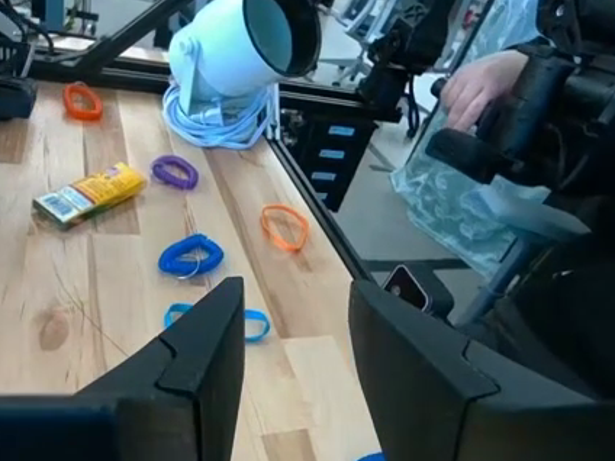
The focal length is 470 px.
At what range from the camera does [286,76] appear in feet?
1.563

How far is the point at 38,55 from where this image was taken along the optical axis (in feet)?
1.851

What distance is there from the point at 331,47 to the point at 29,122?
124.30 inches

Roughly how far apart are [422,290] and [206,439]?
311 mm

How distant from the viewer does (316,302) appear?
0.394 metres

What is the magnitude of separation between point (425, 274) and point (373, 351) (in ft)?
0.969

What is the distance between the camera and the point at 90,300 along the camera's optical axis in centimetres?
31.7

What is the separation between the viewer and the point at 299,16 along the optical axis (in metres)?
0.535

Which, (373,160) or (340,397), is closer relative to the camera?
(340,397)

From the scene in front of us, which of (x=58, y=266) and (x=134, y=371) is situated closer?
(x=134, y=371)

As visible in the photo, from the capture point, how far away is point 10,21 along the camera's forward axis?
0.527 meters

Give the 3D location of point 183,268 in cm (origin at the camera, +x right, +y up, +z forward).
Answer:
(-9.8, -3.0, 36.2)

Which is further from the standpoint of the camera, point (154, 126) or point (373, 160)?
point (373, 160)

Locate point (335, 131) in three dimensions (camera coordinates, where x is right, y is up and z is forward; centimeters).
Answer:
(4.4, 16.2, 77.2)

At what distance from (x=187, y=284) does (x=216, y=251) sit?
0.042 metres

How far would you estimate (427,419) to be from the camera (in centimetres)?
7.2

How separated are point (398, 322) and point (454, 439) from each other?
0.90 inches

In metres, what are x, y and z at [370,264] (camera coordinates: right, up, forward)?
(0.260, -0.144, 2.038)

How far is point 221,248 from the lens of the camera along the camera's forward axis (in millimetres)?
394

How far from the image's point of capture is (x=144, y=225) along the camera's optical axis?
40.1cm

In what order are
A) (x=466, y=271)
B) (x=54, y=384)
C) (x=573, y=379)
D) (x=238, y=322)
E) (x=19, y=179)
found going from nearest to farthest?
(x=238, y=322) → (x=54, y=384) → (x=19, y=179) → (x=573, y=379) → (x=466, y=271)

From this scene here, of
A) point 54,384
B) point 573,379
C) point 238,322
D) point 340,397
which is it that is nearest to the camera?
point 238,322

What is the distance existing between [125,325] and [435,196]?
2.236 m
